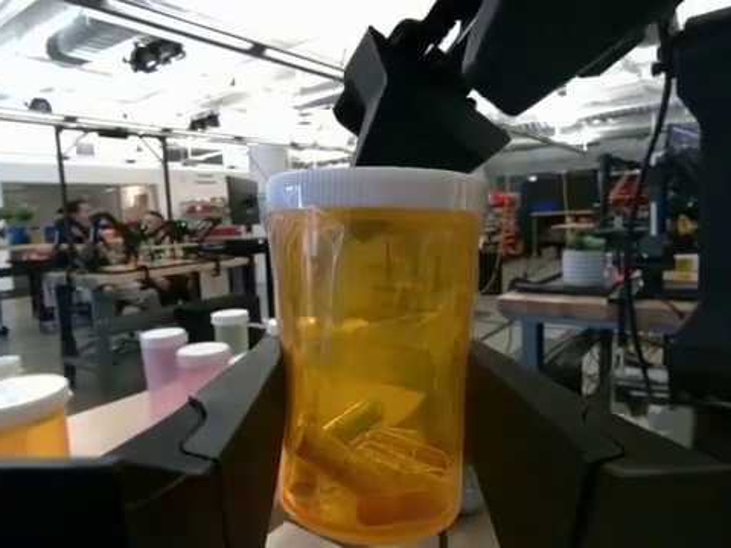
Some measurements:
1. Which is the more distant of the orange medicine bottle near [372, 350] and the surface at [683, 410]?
surface at [683, 410]
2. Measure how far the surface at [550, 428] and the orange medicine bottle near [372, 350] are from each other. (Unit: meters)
0.03
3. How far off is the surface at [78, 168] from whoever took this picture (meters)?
4.38
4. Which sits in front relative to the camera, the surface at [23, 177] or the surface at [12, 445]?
surface at [12, 445]
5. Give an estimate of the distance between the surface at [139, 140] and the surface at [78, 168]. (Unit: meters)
0.60
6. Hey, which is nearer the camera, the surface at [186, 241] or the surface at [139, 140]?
surface at [186, 241]
